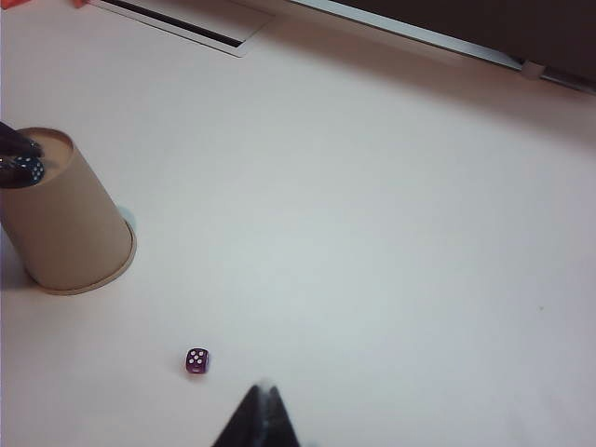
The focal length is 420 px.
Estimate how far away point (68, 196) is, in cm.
24.6
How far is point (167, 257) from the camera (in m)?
0.316
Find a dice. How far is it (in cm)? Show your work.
Position in the image: (197, 358)
Endpoints: (196, 347), (196, 373)
Size in the image = 373 - 347 = 26 px
Real size ≈ 1.5 cm
Depth = focal length · real size / size in the image = 420 · 1.5 / 26 = 24.2 cm
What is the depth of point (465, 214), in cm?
36.2
